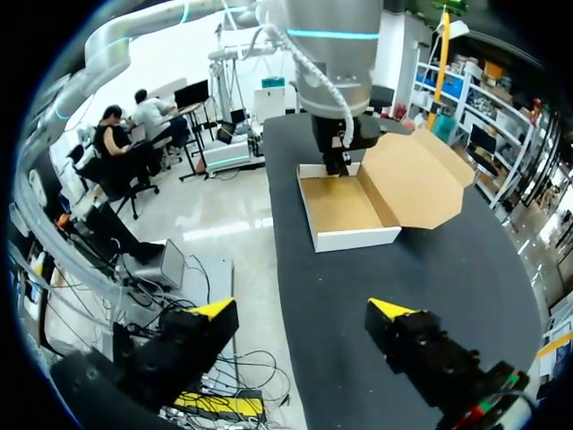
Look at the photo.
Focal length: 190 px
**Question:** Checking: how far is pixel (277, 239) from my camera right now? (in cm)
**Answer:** Close to 31 cm.

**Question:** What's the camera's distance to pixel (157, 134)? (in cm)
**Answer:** Maybe 148 cm.

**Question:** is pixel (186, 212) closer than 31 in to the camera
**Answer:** No.

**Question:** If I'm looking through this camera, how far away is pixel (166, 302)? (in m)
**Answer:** Approximately 0.78 m.

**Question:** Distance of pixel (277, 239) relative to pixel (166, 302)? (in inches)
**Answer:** They're about 36 in apart.

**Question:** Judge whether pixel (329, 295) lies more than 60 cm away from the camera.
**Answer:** No.

